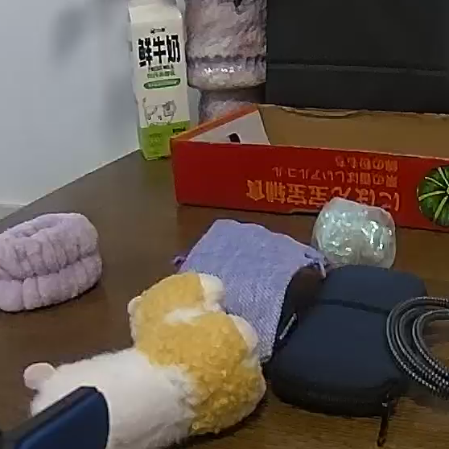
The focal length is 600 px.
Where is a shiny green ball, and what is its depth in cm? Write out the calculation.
Position in the image: (353, 235)
Endpoints: (312, 231), (395, 234)
Apparent size = √((395 - 312)² + (234 - 231)²) = 83 px
Physical size ≈ 6.0 cm
Distance = focal length · physical size / apparent size = 600 · 6.0 / 83 = 43.4 cm
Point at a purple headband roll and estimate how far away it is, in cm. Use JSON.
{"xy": [38, 271], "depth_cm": 40.6}
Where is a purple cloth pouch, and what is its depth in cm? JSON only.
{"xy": [247, 267], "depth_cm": 37.6}
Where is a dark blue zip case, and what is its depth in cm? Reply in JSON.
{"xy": [343, 339], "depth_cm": 32.9}
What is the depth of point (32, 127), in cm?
106.5
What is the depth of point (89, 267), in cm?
43.7
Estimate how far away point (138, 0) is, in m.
0.764
